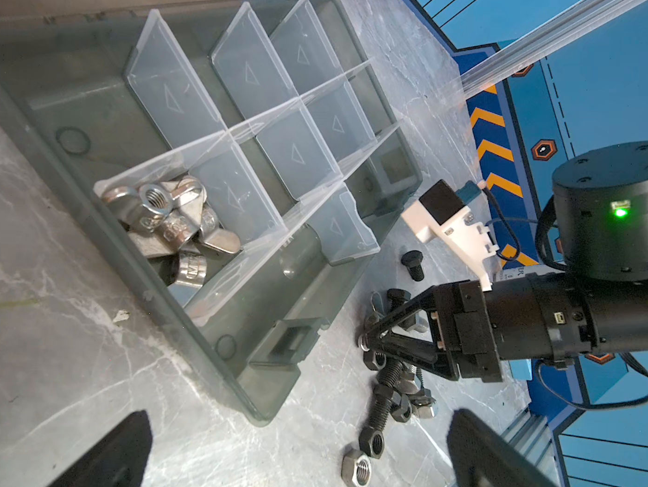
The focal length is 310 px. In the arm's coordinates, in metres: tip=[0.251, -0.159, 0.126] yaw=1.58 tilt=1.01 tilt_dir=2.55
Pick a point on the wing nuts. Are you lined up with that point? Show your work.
Wing nuts: at (171, 224)
Spot straight below the gripper: (160, 399)
Error right in the picture: about -0.015 m (measured parallel to the ground, though from here the point appears right of the landing spot)
Error up in the picture: about 0.086 m
Picture right, in the arm's axes = (cos(yaw), sin(yaw)) = (cos(1.58), sin(1.58)) = (-0.009, 1.000)
Picture up, in the arm's axes = (-sin(yaw), cos(yaw)) = (-1.000, -0.009)
Move = error right * picture right + error up * picture up = -0.015 * (-0.009, 1.000) + 0.086 * (-1.000, -0.009) = (-0.086, -0.016) m
Target = tip + move = (0.251, -0.159) + (-0.086, -0.016) = (0.165, -0.175) m
Length of the move = sqrt((-0.086)^2 + (-0.016)^2) = 0.087 m
Lined up (within 0.02 m)? 0.087 >= 0.02, so no
